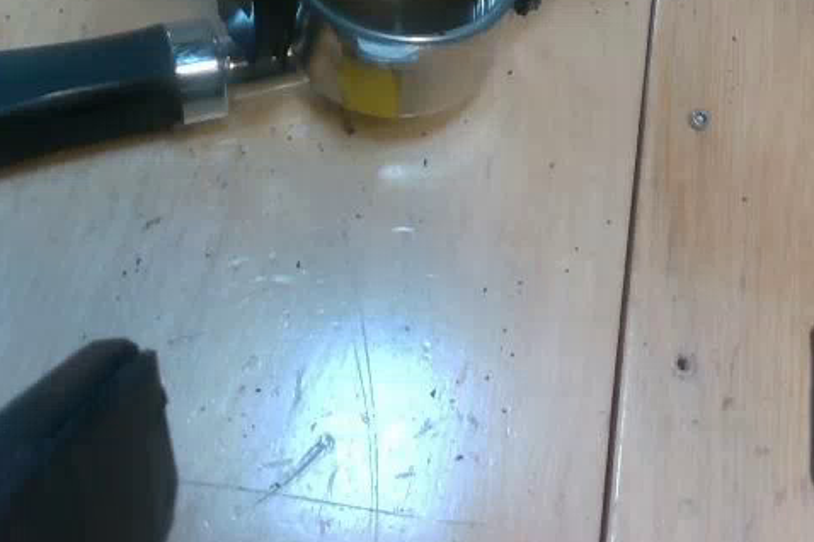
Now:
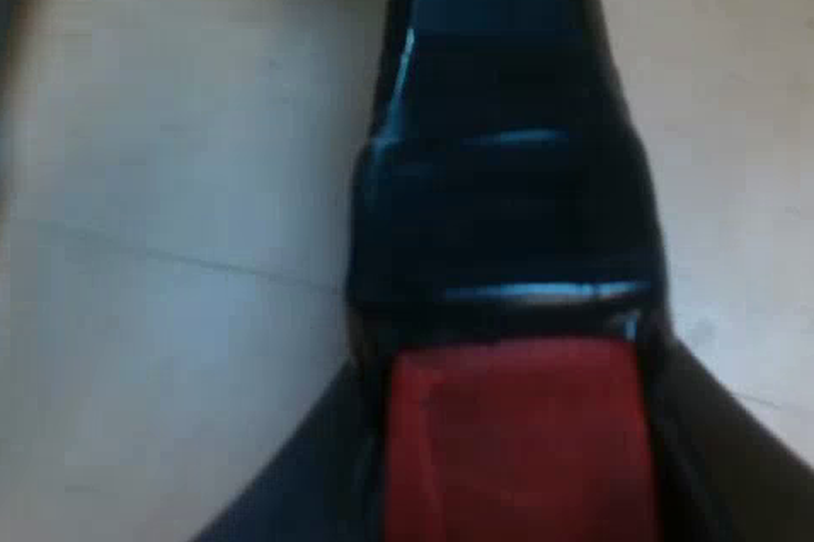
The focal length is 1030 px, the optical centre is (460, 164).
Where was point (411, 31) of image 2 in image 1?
moved
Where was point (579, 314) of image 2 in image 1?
moved
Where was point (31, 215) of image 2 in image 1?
out of view
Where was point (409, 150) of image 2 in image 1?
moved
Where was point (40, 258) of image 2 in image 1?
out of view
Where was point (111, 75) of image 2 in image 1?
out of view
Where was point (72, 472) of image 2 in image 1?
out of view
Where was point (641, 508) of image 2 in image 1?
on the gripper
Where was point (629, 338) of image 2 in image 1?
on the gripper
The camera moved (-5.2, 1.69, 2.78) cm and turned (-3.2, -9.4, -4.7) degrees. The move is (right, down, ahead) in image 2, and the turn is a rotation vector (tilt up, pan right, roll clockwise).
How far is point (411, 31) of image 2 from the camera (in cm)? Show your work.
Same point in image 1: it moved, so can't triangulate
Depth by eye ≈ 10.1 cm
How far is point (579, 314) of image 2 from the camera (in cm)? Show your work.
Same point in image 1: it moved, so can't triangulate
Depth by eye ≈ 8.4 cm
